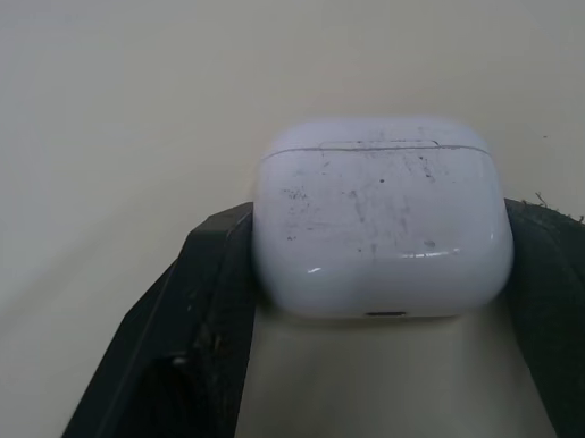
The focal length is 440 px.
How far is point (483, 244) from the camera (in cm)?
7.8
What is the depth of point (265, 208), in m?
0.084
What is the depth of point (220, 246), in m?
0.073
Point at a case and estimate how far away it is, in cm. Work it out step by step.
Pixel: (383, 229)
Edges: (253, 221), (506, 214)
Span in the image = √((506 - 253)² + (221 - 214)²) = 253 px
True span ≈ 4.8 cm
Distance = focal length · true span / span in the image = 440 · 4.8 / 253 = 8.3 cm
